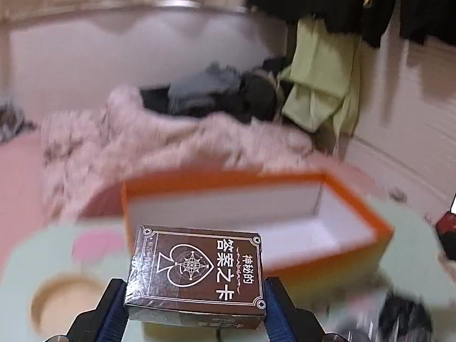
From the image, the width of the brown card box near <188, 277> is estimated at 5.2 cm.
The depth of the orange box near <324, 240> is 32.3 cm.
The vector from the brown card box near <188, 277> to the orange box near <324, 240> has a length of 26.2 cm.
